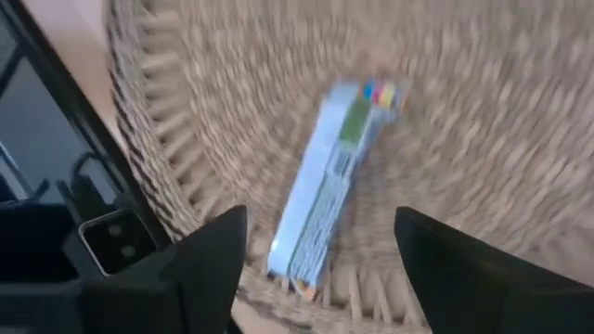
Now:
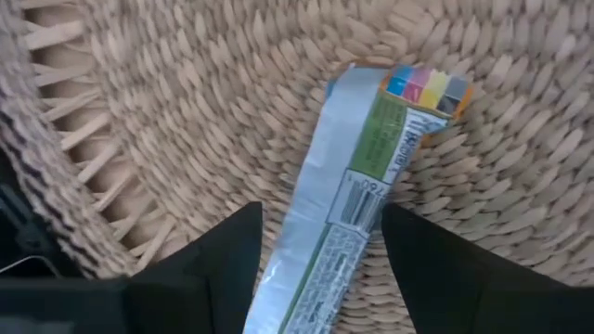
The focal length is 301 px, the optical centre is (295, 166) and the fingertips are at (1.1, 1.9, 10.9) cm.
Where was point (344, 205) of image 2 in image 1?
[335, 163]
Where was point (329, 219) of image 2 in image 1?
[327, 171]
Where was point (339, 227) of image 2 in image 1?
[332, 178]
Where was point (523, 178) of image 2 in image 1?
[448, 153]
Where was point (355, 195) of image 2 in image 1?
[341, 156]
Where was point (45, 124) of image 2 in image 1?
[146, 118]
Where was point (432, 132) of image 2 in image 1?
[388, 121]
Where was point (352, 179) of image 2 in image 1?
[340, 146]
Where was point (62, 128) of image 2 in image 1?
[158, 120]
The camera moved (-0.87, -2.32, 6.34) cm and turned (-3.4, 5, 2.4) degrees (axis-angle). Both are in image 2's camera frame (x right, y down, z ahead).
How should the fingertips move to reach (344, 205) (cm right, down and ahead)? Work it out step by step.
In image 1: (335, 163)
Lens distortion: small
Without the rotation = (335, 163) rotated by (3.4, -5, -2.4) degrees = (308, 144)
Shift in y = 144 − 205 = -61 px
Pixels from centre = 144 − 166 = -22 px
Depth = (focal length × move down − pixels from centre × move ahead) ÷ shift = (301 × (-2.32) − (-22) × 6.34) ÷ (-61) = (-698.32 − (-139.48)) ÷ (-61) = -558.84 ÷ (-61) = 9.2 cm
Right of the camera = (x − centre x) × depth ÷ focal length = (344 − 295) × 9.2 ÷ 301 = 1.5 cm
Down from the camera = (y − centre y) × depth ÷ focal length = (205 − 166) × 9.2 ÷ 301 = 1.2 cm
From the fingertips = (right, down, depth) − fingertips = (1.5, 1.2, 9.2) − (1.1, 1.9, 10.9) = (0.4, -0.7, -1.7) cm
If I closed now, would that point be between the fingertips? maybe
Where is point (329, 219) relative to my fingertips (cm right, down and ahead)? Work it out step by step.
In image 1: (327, 171)
Lens distortion: small
Without the rotation = (327, 171) rotated by (3.4, -5, -2.4) degrees = (300, 152)
Shift in y = 152 − 219 = -67 px
Pixels from centre = 152 − 166 = -14 px
Depth = (focal length × move down − pixels from centre × move ahead) ÷ shift = (301 × (-2.32) − (-14) × 6.34) ÷ (-67) = (-698.32 − (-88.76)) ÷ (-67) = -609.56 ÷ (-67) = 9.1 cm
Right of the camera = (x − centre x) × depth ÷ focal length = (329 − 295) × 9.1 ÷ 301 = 1.0 cm
Down from the camera = (y − centre y) × depth ÷ focal length = (219 − 166) × 9.1 ÷ 301 = 1.6 cm
From the fingertips = (right, down, depth) − fingertips = (1.0, 1.6, 9.1) − (1.1, 1.9, 10.9) = (-0.1, -0.3, -1.8) cm
If I closed now, would that point be between the fingertips? yes
